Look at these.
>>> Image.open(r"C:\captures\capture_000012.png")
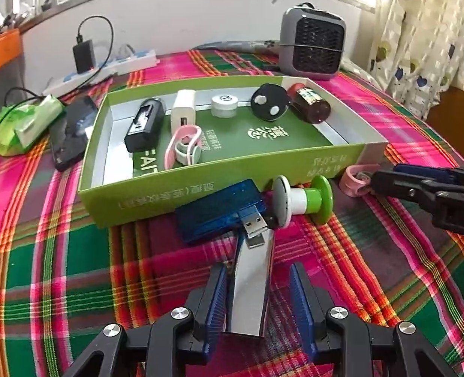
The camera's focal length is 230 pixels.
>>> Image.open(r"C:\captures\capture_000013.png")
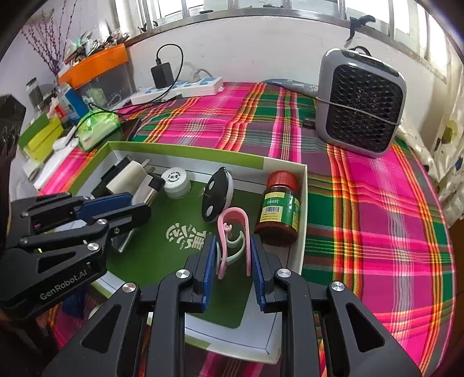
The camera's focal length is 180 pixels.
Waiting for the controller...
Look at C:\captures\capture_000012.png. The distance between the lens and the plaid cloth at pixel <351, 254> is 13.4 cm.
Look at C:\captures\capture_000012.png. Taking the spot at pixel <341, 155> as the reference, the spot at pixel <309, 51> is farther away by 15.7 cm.
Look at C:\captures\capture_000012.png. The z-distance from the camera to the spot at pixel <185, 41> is 49.0 cm.
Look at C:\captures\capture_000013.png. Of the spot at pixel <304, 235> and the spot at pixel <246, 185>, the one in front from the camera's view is the spot at pixel <304, 235>.
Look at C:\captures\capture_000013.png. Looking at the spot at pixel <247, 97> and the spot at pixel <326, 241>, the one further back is the spot at pixel <247, 97>.
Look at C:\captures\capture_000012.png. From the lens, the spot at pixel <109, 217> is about 12.9 cm away.
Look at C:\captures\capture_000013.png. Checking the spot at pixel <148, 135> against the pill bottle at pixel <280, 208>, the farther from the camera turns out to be the spot at pixel <148, 135>.
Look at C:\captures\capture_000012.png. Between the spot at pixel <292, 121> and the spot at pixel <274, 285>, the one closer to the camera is the spot at pixel <274, 285>.
